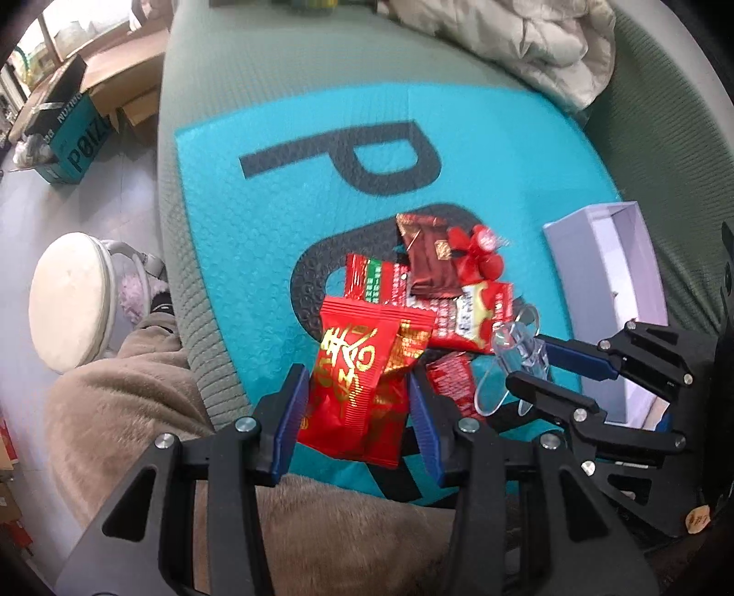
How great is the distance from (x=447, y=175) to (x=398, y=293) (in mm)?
120

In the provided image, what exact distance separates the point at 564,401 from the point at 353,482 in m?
0.138

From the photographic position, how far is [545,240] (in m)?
0.230

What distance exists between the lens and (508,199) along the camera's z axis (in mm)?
230

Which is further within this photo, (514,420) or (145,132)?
(145,132)

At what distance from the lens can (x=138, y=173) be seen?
0.556m

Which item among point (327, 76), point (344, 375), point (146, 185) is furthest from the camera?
point (146, 185)

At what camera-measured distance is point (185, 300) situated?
16.4 centimetres

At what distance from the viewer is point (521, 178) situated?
242 mm

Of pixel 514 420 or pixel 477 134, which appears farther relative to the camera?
pixel 477 134

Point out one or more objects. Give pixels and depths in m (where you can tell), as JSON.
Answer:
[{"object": "round cream stool", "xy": [69, 298]}, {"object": "grey-green bed", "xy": [284, 91], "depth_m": 0.210}, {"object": "teal bubble mailer", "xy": [220, 183], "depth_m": 0.180}]

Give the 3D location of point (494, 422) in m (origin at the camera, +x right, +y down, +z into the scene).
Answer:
(0.101, 0.093, 0.181)

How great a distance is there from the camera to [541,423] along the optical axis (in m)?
0.186

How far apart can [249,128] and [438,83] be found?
0.226 meters

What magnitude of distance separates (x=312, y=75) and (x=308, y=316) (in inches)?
9.65

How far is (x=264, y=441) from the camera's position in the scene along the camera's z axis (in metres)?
0.070

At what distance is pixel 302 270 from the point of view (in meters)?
0.179

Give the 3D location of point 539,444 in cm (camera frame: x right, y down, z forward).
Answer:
(5.2, 4.2, 6.2)
